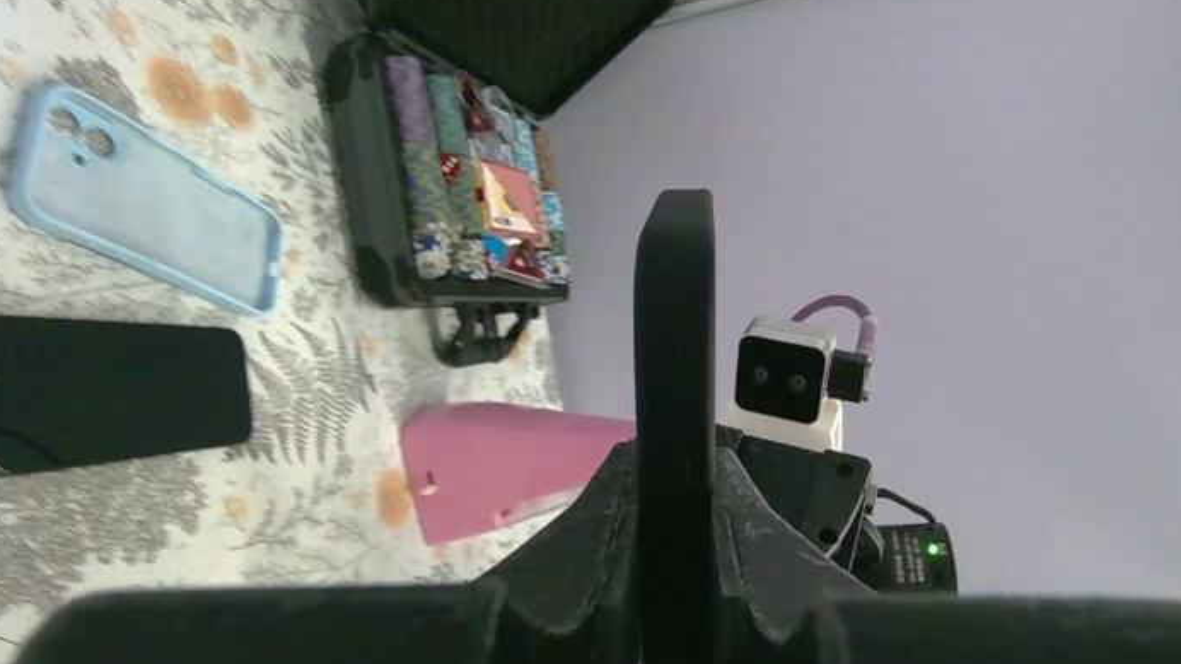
Suppose the light blue case at (x=110, y=188) moved straight down the image without any sideways drift. Would it end up in the right half of the frame?
No
With sorted(objs, key=lambda o: o.x), would the phone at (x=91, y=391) appear before or after a detection at the image's centre column?
Before
Drag the phone horizontally toward the nearest side edge of the frame. Which of its sides is at the front, left or right?
Left
